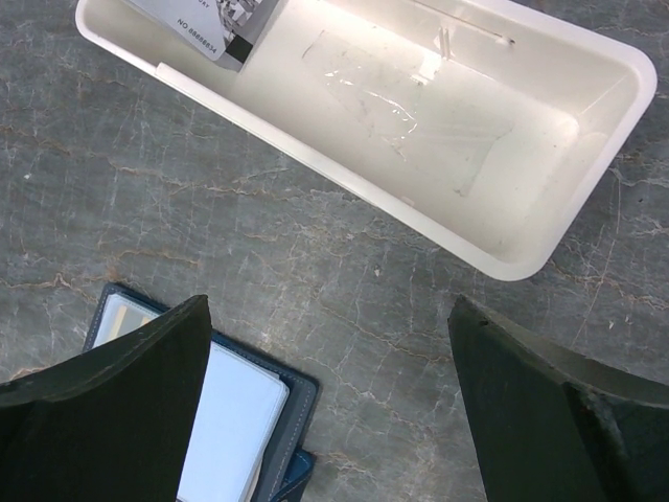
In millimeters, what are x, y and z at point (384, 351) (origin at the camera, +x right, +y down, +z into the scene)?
(27, 55, 248)

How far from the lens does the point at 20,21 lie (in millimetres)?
339

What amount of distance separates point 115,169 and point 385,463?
0.25 m

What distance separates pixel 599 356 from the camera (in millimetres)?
219

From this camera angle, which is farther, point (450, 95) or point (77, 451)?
point (450, 95)

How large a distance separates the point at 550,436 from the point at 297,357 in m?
0.19

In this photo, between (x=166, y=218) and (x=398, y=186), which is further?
(x=166, y=218)

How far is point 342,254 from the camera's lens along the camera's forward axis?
0.847 feet

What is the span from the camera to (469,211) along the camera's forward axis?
9.23 inches

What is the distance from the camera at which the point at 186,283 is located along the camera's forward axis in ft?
0.94

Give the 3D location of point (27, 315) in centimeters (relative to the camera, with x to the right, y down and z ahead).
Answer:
(-22.1, 4.6, 32.3)

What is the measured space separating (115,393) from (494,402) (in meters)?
0.08

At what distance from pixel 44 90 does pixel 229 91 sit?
0.516 ft

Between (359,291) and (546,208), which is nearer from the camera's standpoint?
(546,208)

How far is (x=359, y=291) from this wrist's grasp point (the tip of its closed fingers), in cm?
10.6

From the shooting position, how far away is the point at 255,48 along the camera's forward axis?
0.28 m

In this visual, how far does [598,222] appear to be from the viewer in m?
0.22

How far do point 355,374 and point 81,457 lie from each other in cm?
19.1

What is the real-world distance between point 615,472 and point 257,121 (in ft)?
0.61

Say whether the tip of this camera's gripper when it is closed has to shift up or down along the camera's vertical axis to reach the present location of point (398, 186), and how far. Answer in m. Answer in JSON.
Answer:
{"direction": "up", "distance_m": 0.052}

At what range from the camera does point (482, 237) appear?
232 millimetres

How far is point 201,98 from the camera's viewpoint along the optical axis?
0.22 m

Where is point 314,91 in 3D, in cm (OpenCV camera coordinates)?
(-1.2, -9.3, 26.2)

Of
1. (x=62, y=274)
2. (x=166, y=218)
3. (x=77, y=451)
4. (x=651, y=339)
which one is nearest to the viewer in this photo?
(x=77, y=451)

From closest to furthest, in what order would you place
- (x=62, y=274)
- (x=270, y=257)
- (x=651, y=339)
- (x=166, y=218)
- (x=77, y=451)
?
(x=77, y=451), (x=651, y=339), (x=270, y=257), (x=166, y=218), (x=62, y=274)

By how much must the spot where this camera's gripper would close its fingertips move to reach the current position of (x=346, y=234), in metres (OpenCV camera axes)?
(0.008, -0.026, 0.108)

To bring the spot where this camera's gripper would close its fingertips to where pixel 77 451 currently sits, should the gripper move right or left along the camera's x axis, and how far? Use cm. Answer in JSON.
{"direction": "left", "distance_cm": 4.0}
